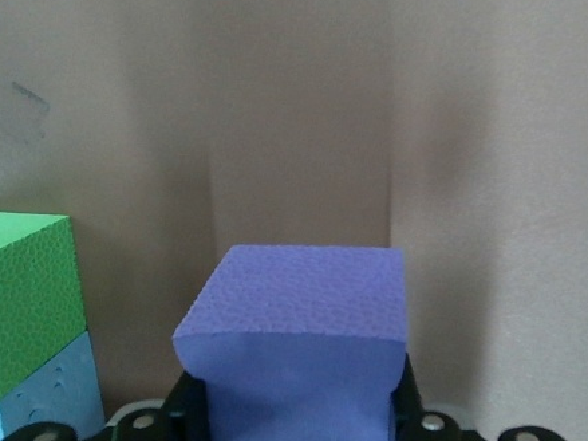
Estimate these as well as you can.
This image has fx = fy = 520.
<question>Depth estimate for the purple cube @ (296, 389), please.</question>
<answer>roughly 13.4 centimetres</answer>
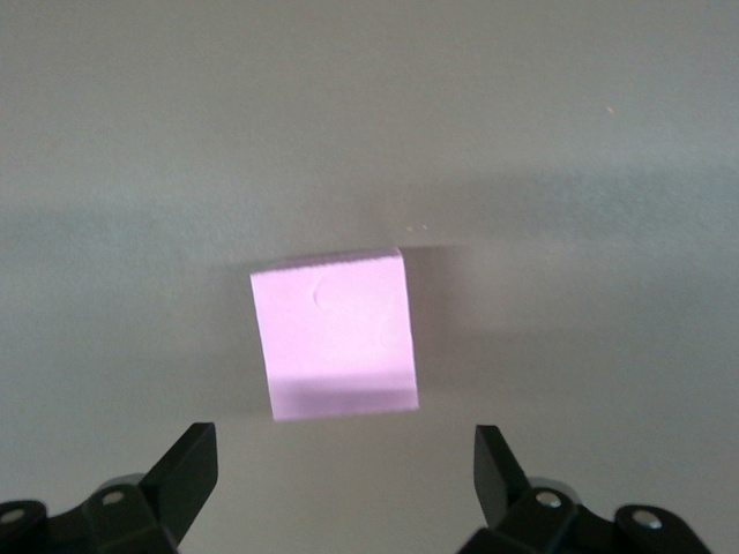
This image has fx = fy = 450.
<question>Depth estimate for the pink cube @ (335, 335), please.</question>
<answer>roughly 17.9 centimetres</answer>
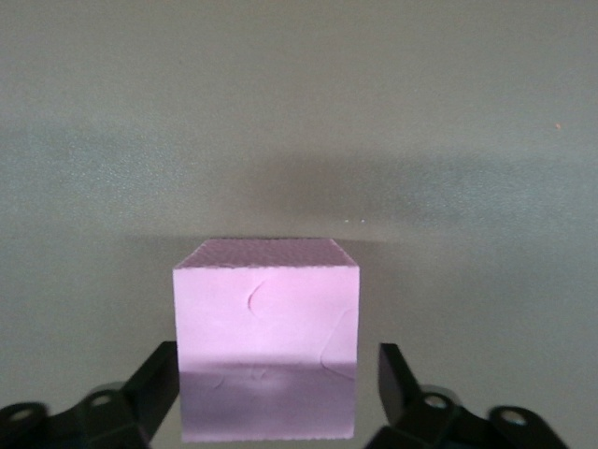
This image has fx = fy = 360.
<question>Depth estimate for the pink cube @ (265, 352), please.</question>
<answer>roughly 12.1 centimetres</answer>
